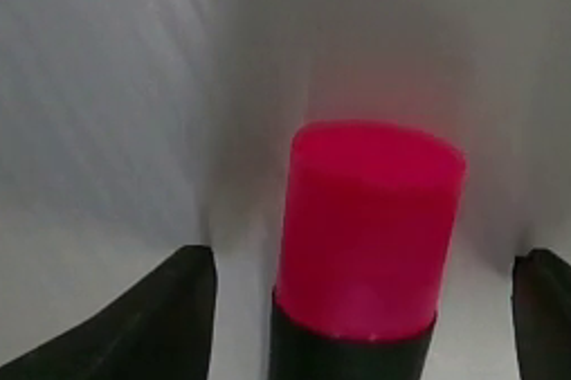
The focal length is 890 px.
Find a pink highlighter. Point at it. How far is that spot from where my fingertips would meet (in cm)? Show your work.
Where the fingertips would meet: at (361, 258), depth: about 14.9 cm
Pink highlighter: at (374, 187), depth: about 12.6 cm
Forward = object depth - fingertip depth = 12.6 - 14.9 = -2.3 cm
Right of the fingertips: about 0.2 cm
Down from the fingertips: about -1.3 cm
Straight-line distance = sqrt(forward^2 + right^2 + down^2) = sqrt((-2.3)^2 + 0.2^2 + (-1.3)^2) = 2.6 cm
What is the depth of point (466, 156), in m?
0.143
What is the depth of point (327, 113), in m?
0.140
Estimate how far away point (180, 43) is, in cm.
13.4
